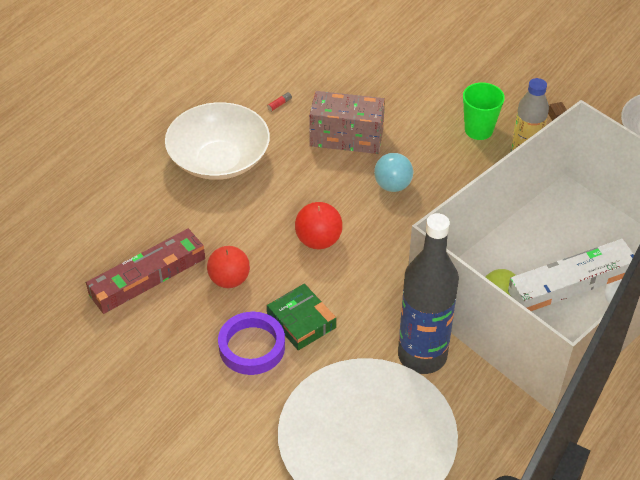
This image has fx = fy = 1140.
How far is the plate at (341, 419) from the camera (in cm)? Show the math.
True size ≈ 25.1 cm
Opposite edges: (280, 419), (454, 419)
Apparent size = 454 - 280 = 174 px
Depth = focal length · true size / apparent size = 1140 · 25.1 / 174 = 164.4 cm
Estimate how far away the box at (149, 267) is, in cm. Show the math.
True size ≈ 19.5 cm
Opposite edges: (92, 299), (199, 241)
Apparent size = √((199 - 92)² + (299 - 241)²) = 122 px
Depth = focal length · true size / apparent size = 1140 · 19.5 / 122 = 182.2 cm
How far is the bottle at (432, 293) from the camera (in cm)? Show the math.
True size ≈ 7.4 cm
Opposite edges: (403, 291), (455, 296)
Apparent size = √((455 - 403)² + (296 - 291)²) = 52 px
Depth = focal length · true size / apparent size = 1140 · 7.4 / 52 = 162.2 cm
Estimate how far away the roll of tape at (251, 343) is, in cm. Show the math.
True size ≈ 10.0 cm
Opposite edges: (218, 343), (284, 343)
Apparent size = 284 - 218 = 66 px
Depth = focal length · true size / apparent size = 1140 · 10.0 / 66 = 172.7 cm
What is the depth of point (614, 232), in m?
1.89
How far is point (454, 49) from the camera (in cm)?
220.4
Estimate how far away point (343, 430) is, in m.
1.64
